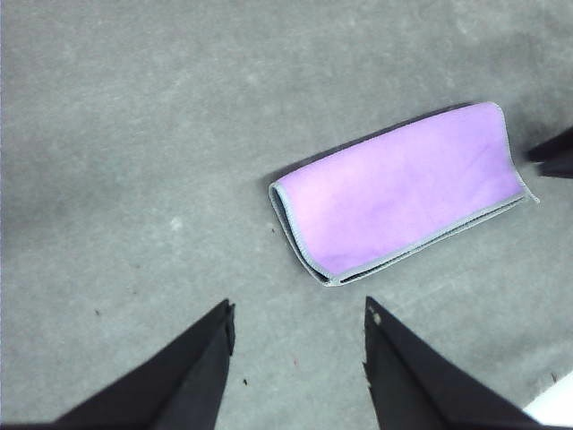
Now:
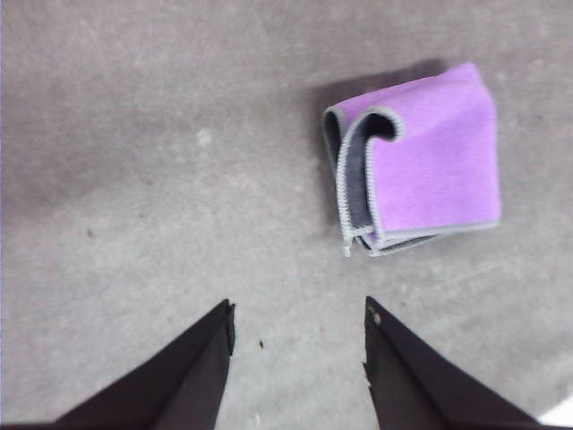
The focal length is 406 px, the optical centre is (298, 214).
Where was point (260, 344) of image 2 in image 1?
[244, 382]
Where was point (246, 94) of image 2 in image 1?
[205, 185]
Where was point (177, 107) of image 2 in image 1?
[153, 205]
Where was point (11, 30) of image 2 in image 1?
[23, 174]
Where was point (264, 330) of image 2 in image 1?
[246, 369]
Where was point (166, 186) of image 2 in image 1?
[152, 267]
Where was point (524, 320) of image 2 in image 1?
[481, 328]
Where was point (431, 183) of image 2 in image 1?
[367, 226]
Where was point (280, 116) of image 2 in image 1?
[235, 196]
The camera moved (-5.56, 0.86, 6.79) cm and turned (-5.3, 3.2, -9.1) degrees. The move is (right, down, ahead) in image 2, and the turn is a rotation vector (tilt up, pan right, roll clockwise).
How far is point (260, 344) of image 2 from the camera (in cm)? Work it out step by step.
Match in image 1: (244, 382)
Lens distortion: small
Corrected for the turn = (244, 382) rotated by (5.3, -3.2, 9.1) degrees = (200, 329)
Disparity in x = 200 - 260 = -60 px
Pixels from centre = 200 - 298 = -98 px
Depth = (focal length * move right - pixels from centre * move ahead) / disparity = (406 * (-5.56) - (-98) * 6.79) / (-60) = (-2257.36 - (-665.42)) / (-60) = -1591.94 / (-60) = 26.5 cm
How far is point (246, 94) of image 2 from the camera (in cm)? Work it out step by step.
Match in image 1: (205, 185)
Lens distortion: small
Corrected for the turn = (205, 185) rotated by (5.3, -3.2, 9.1) degrees = (189, 130)
Disparity in x = 189 - 246 = -57 px
Pixels from centre = 189 - 298 = -109 px
Depth = (focal length * move right - pixels from centre * move ahead) / disparity = (406 * (-5.56) - (-109) * 6.79) / (-57) = (-2257.36 - (-740.11)) / (-57) = -1517.25 / (-57) = 26.6 cm
